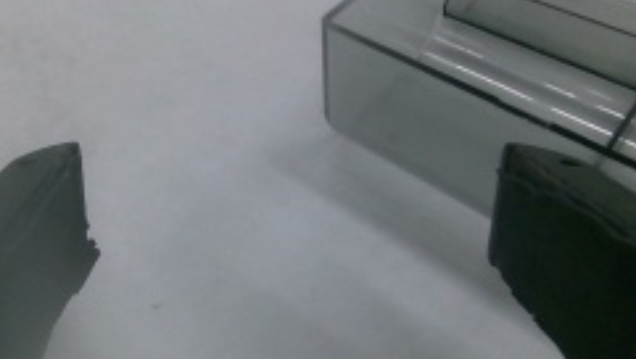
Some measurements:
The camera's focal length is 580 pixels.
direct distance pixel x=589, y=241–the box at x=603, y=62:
105 mm
